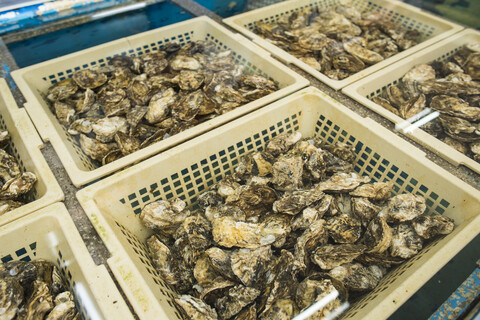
Question: How far back from the lens is the oyster shell at [244, 233]? Answer in a sentence.
Answer: It's roughly 63.8 cm from the lens.

Question: How far back from the lens is the point at [110, 257]? Tell me briefly.
Answer: Roughly 56.8 cm.

Question: What distance separates the point at [110, 257] from the point at [206, 157]? Tell me briefly.
Answer: Just about 25.4 cm.

Question: I need the actual distance from the oyster shell at [244, 233] to the point at [315, 208], not the on-screen one. Tell me briefly.
Answer: 13.1 cm

Question: Tell me if the point at [315, 208] is nearer to the camera than 40 cm. True or false?
Answer: false

